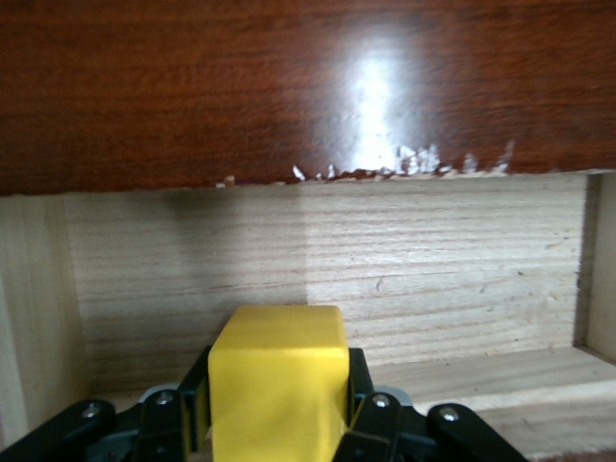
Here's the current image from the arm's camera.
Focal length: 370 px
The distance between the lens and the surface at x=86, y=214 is 7.5 in.
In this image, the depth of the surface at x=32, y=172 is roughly 4.2 in.
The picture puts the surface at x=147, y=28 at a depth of 4.2 in.
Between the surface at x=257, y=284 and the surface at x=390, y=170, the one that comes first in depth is the surface at x=390, y=170.
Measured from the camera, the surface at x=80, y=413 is 4.1 in away.
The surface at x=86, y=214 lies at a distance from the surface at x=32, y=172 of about 3.6 in.
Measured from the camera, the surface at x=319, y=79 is 4.5 in away.
